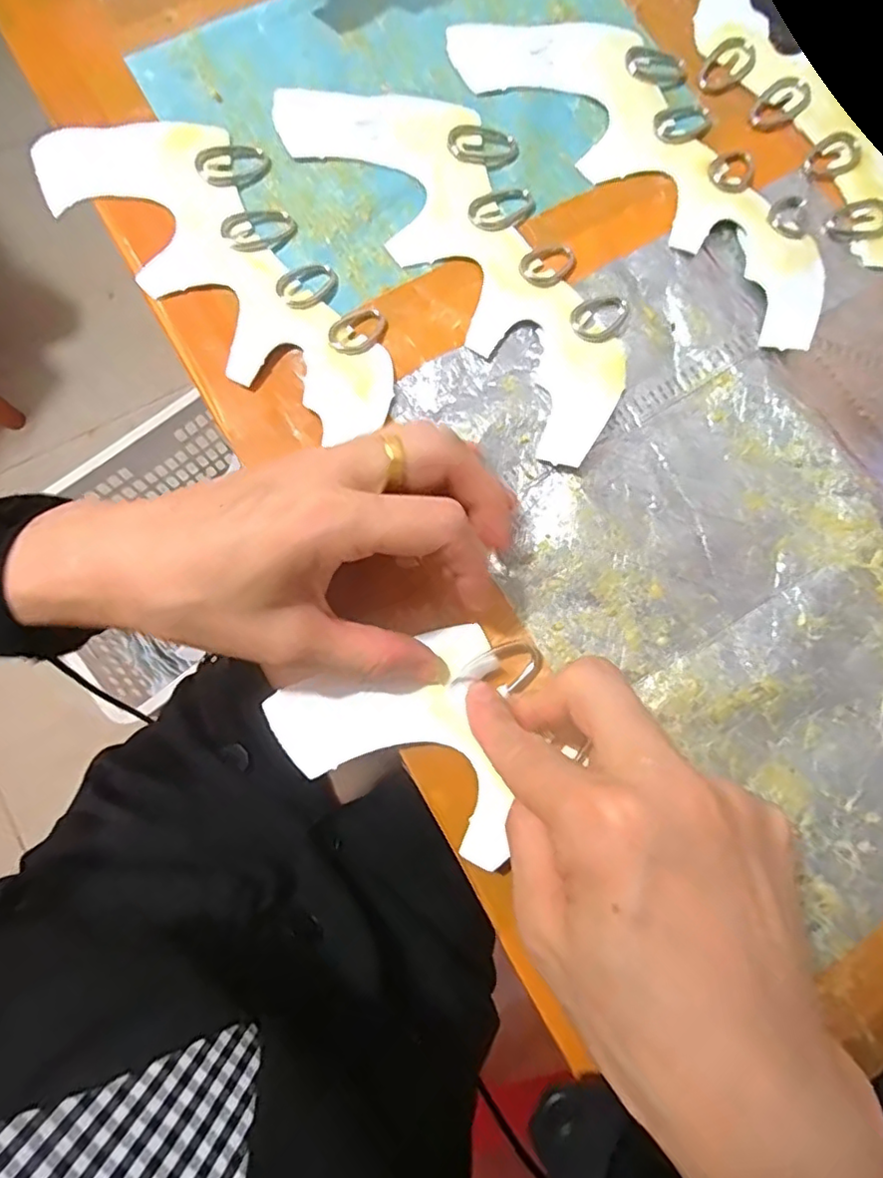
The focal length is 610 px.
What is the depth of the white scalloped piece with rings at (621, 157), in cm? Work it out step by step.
Opposite edges: (454, 26), (813, 339)
Real size ≈ 23.3 cm
Size in the image = √((813 − 454)² + (339 − 26)²) = 476 px
Depth = focal length × real size / size in the image = 610 × 23.3 / 476 = 29.9 cm
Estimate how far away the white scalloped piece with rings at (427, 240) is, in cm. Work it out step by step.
Opposite edges: (276, 89), (581, 462)
Real size ≈ 22.5 cm
Size in the image = √((581 − 276)² + (462 − 89)²) = 482 px
Depth = focal length × real size / size in the image = 610 × 22.5 / 482 = 28.5 cm
